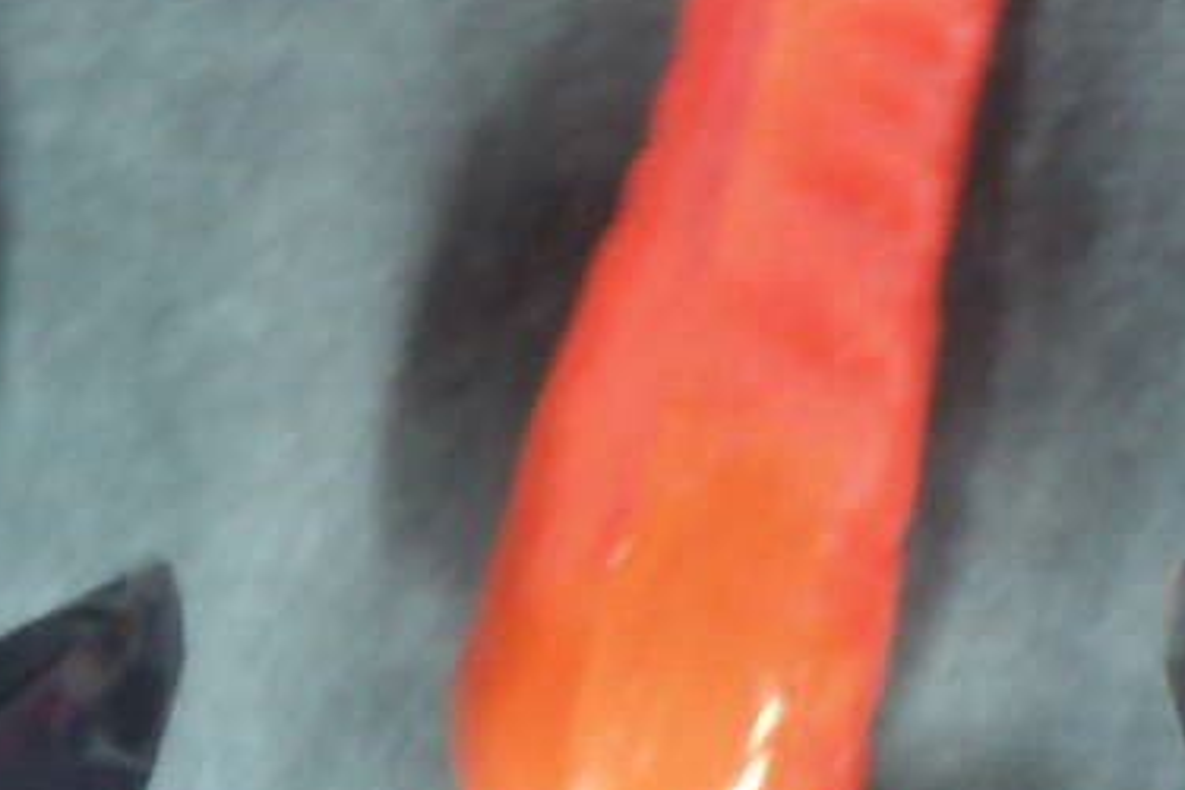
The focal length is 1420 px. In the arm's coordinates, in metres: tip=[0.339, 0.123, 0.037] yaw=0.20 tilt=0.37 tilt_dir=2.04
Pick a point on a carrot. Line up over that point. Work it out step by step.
Carrot: pixel (753, 336)
Going straight down, the gripper lands at: (681, 602)
Gap right in the image ~ 0.006 m
Gap up in the image ~ 0.025 m
Image right, in the arm's axes = (cos(yaw), sin(yaw)) = (cos(0.20), sin(0.20)) = (0.980, 0.199)
Image up, in the arm's axes = (-sin(yaw), cos(yaw)) = (-0.199, 0.980)
Move = gap right * image right + gap up * image up = 0.006 * (0.980, 0.199) + 0.025 * (-0.199, 0.980) = (0.001, 0.026) m
Target = tip + move = (0.339, 0.123) + (0.001, 0.026) = (0.340, 0.149) m
Length of the move = sqrt(0.001**2 + 0.026**2) = 0.026 m
Lined up before the move (within 0.02 m)? 0.026 >= 0.02, so no
